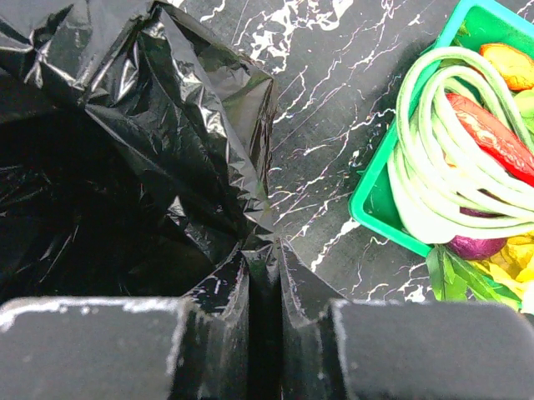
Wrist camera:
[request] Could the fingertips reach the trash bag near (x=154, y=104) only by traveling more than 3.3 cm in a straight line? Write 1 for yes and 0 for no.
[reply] 1
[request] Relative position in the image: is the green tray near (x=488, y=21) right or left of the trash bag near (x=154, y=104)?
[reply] right
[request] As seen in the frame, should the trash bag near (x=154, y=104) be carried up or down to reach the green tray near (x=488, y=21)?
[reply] up
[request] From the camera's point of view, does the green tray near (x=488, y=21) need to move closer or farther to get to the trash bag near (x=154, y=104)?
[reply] closer
